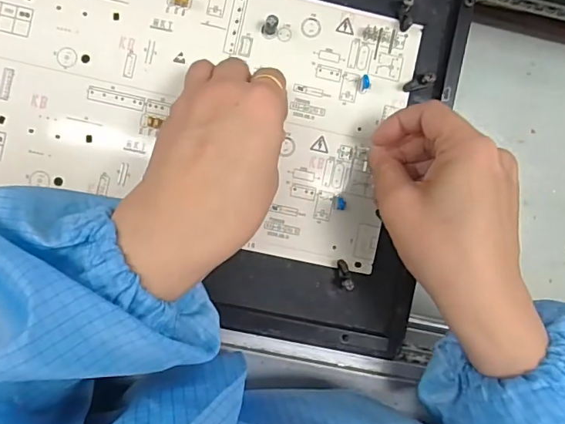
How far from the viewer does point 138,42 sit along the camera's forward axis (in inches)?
12.43

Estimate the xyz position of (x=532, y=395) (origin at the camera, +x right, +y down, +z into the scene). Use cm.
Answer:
(11.7, 8.6, 23.5)

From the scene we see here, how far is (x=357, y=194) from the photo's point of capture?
33.4 centimetres

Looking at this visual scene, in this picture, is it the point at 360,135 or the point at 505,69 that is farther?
the point at 505,69

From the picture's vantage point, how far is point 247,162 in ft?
0.773

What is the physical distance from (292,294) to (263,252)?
0.116 ft

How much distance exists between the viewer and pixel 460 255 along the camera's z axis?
247mm

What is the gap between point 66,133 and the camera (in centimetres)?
31.7

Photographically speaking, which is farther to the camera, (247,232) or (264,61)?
(264,61)

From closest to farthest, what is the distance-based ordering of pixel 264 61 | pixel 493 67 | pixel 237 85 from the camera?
pixel 237 85
pixel 264 61
pixel 493 67

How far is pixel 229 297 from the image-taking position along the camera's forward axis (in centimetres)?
33.3

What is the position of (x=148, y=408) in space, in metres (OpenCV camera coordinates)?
(-0.061, 0.089, 0.225)

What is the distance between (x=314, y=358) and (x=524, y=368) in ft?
0.442

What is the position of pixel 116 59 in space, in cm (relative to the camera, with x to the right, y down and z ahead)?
(-10.9, -10.0, 31.5)

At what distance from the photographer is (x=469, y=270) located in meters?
0.246

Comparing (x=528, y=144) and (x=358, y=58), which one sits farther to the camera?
(x=528, y=144)

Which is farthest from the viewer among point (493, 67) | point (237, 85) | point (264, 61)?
point (493, 67)

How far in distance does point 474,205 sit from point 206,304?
15.0 cm

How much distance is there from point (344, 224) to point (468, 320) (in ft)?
0.362

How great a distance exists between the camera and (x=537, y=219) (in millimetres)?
460

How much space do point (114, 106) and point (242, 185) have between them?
135mm

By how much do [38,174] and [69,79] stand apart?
2.58 inches

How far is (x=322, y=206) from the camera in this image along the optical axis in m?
0.333
